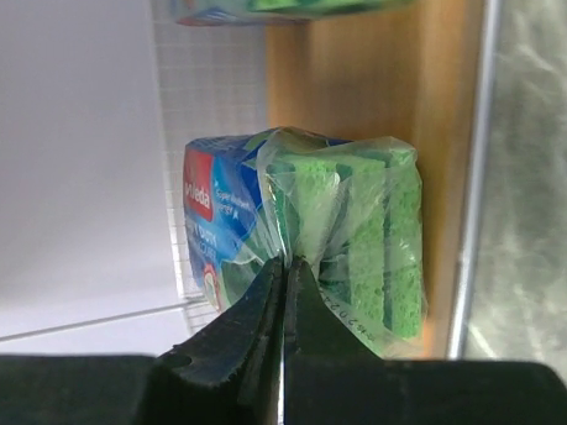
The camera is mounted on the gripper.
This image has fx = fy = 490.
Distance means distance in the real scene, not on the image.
What distance is there between pixel 147,0 and pixel 393,178? About 21.6cm apart.
For this image, determine the depth of pixel 143,179. Somewhere near 33.2cm.
Roughly how far is pixel 143,179 from pixel 183,332 in the actual scene? Straight line: 12.1cm.
Straight-line distance, pixel 24,210 to pixel 116,209? My estimate is 5.6cm.
Let me know the depth of pixel 116,209. The camera is 33.4cm from pixel 116,209.
Determine the additional camera distance of pixel 183,332 over pixel 24,210. Around 5.4cm deeper.
How far off is pixel 147,0 from whoever took this picture? Maybe 29.5cm.
Give me the depth of pixel 393,178. Depth: 15.5cm.
